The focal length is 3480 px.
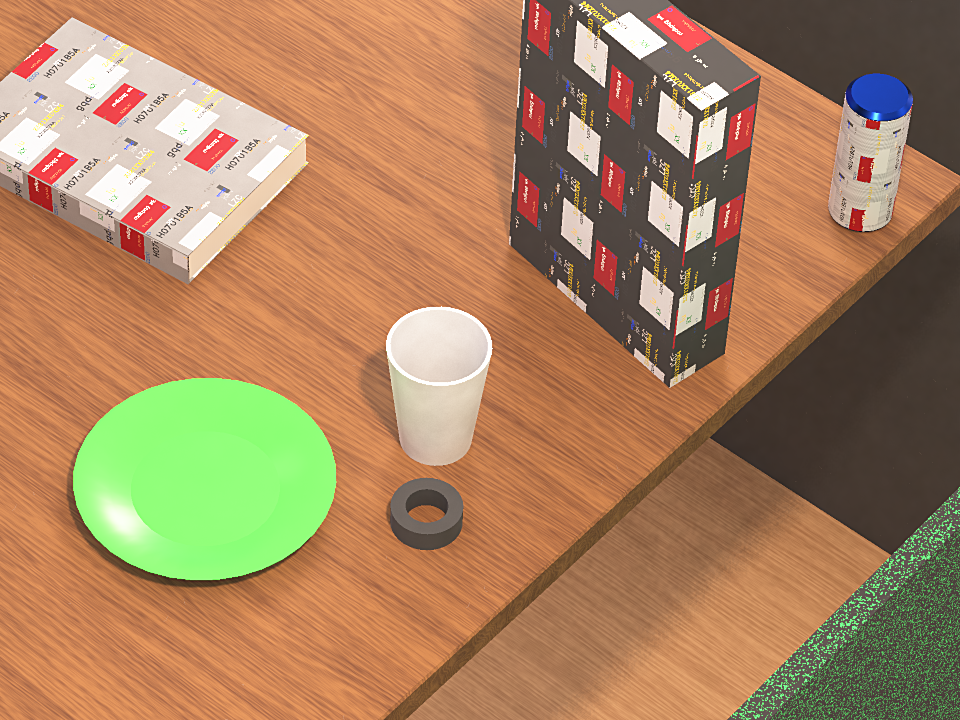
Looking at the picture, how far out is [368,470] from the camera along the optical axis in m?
2.64

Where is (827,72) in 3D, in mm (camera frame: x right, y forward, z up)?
(330, 3308, 273)

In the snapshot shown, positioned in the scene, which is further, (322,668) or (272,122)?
(272,122)

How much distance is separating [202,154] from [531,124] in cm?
29.4

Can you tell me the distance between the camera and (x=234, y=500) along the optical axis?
2.61 meters

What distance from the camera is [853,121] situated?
8.981ft

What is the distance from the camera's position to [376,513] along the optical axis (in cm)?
261.2

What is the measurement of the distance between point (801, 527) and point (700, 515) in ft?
0.35

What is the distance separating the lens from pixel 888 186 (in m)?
2.79

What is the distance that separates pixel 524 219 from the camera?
2.76m

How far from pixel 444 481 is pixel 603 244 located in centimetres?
22.8

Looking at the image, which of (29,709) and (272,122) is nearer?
(29,709)

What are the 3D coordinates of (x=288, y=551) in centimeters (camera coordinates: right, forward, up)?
(-14.1, 256.2, -14.1)

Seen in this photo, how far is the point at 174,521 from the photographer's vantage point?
2.60 m

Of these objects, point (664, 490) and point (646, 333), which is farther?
point (664, 490)

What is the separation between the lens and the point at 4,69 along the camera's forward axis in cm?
291.5

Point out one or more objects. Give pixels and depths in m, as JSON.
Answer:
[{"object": "can", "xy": [870, 152], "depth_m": 2.750}, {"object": "cup", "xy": [437, 381], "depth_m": 2.656}]

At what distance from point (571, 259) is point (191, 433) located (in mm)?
330
